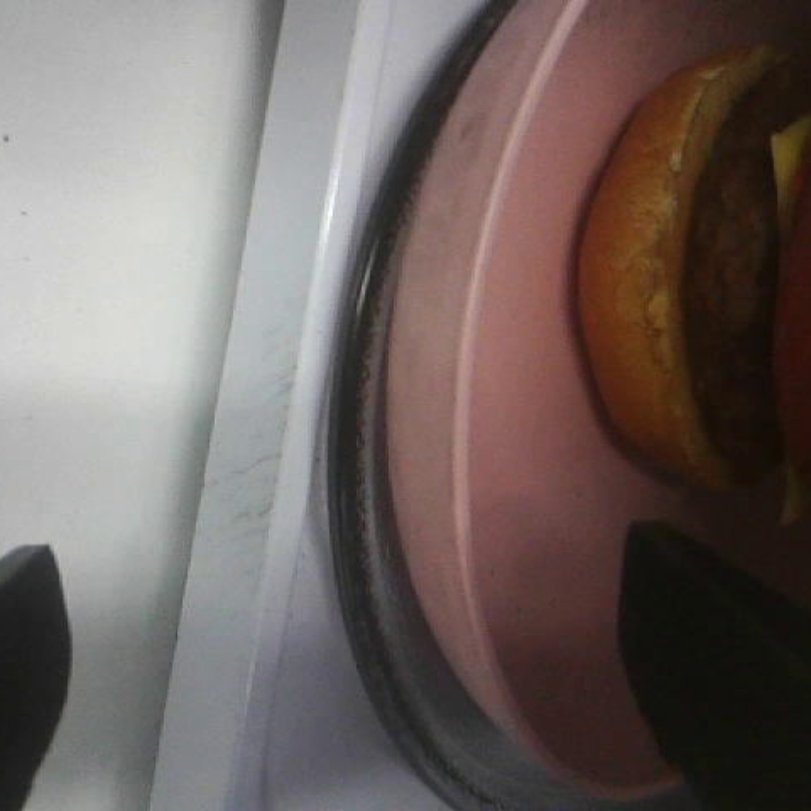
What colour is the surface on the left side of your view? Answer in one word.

White

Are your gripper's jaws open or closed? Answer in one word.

Open

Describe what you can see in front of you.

A burger with a bun, a brown patty and something yellow and red lies on its side in a round pink dish with a dark rim, partly cut off by the right edge of the view. The dish rests on a pale surface with a raised, scuffed edge, and a plain white area lies to the left. Two dark gripper fingers reach in from the lower corners.

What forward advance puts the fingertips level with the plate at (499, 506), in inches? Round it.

3 in

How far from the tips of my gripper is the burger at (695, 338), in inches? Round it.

4 in

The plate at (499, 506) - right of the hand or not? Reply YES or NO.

YES

